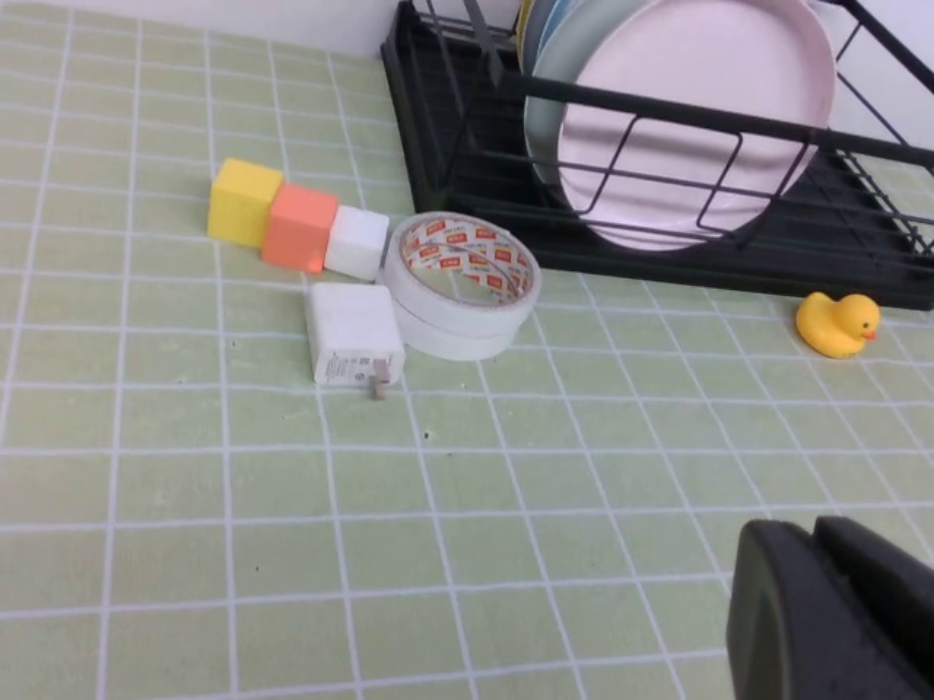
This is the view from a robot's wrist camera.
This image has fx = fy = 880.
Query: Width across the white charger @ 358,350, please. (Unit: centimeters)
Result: 4.8 cm.
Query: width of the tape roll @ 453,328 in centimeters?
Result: 8.9 cm.
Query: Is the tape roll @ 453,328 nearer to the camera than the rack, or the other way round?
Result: The tape roll.
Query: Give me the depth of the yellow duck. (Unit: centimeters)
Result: 60.1 cm.
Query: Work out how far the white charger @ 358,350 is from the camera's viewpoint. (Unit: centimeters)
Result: 45.2 cm.
